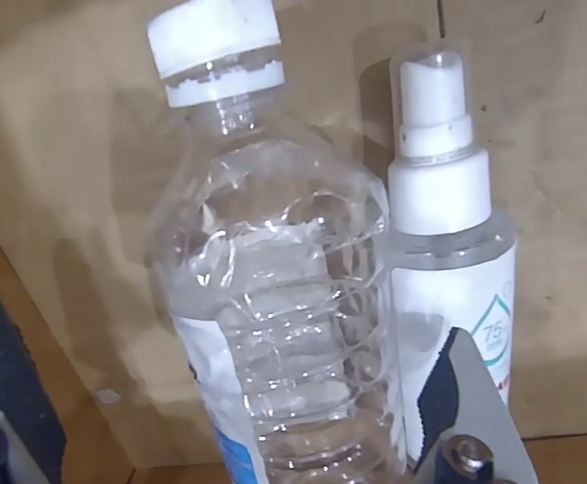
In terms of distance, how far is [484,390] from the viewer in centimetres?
10.1

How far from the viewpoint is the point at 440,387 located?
0.108m

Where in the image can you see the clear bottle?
(289, 337)

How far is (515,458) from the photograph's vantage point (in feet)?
0.284

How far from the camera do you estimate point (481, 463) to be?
8.1 cm

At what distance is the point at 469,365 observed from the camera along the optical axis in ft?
0.353

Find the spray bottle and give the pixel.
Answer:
(448, 209)
